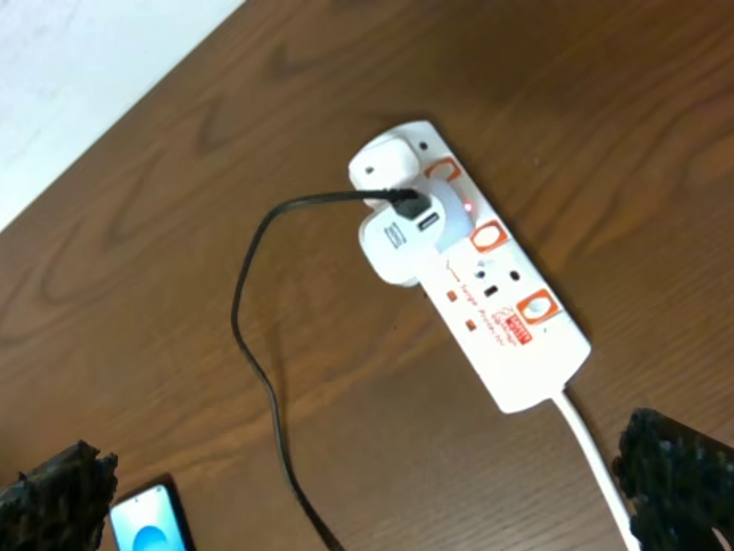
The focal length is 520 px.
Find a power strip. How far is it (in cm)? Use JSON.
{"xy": [440, 246], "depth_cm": 31.5}
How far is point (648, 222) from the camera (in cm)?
31.9
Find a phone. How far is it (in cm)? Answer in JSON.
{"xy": [147, 515], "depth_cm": 43.8}
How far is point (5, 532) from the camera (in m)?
0.07
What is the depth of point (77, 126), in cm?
50.4
